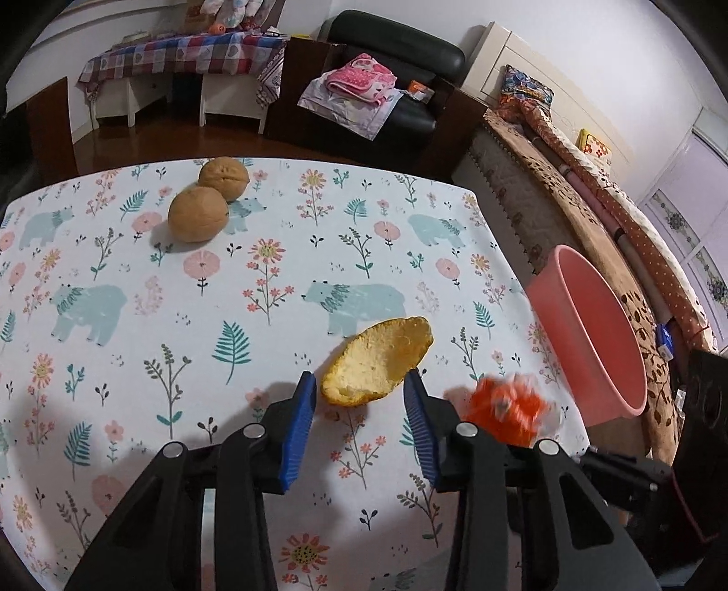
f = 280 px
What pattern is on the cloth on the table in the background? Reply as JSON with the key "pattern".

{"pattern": "checked"}

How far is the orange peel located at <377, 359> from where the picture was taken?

I'd say 6 inches.

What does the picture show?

A two-fingered gripper is held over a table with a printed cover, with a piece of peel near its fingertips, two round brown objects further back, and a bin and a bed to the right.

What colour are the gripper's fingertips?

The gripper's fingertips are blue.

